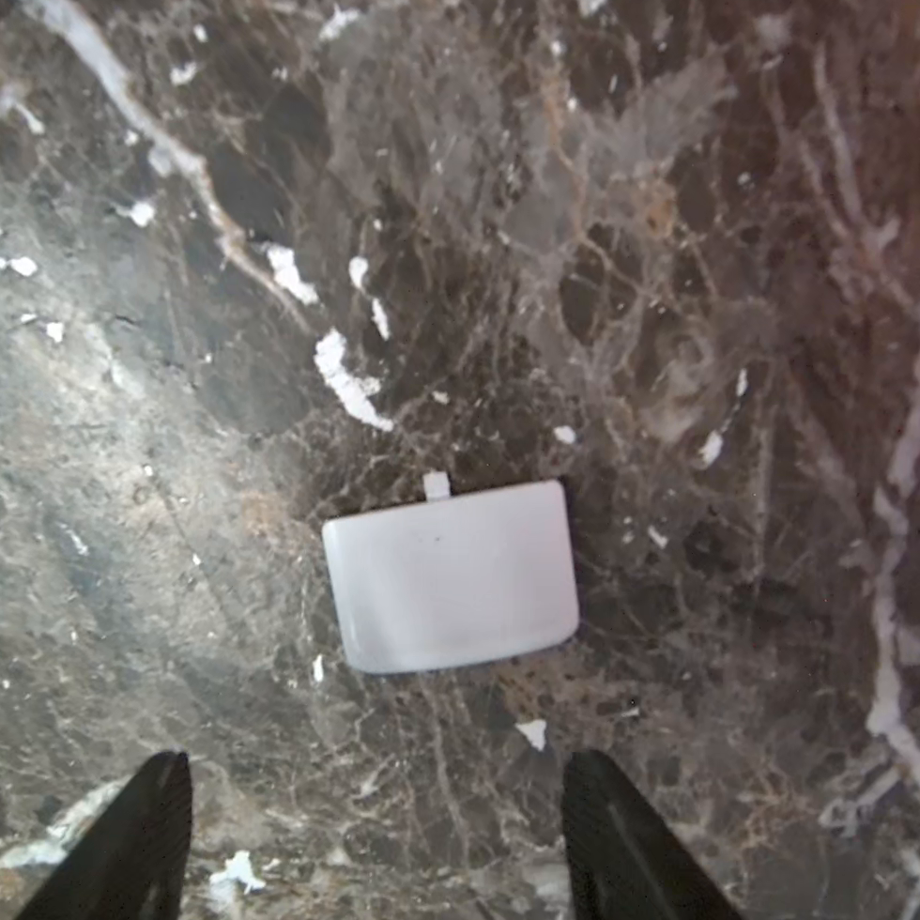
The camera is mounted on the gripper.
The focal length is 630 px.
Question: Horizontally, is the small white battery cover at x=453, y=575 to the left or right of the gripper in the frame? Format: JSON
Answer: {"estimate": "right"}

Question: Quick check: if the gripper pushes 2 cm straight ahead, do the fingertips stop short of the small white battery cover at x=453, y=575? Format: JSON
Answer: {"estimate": true}

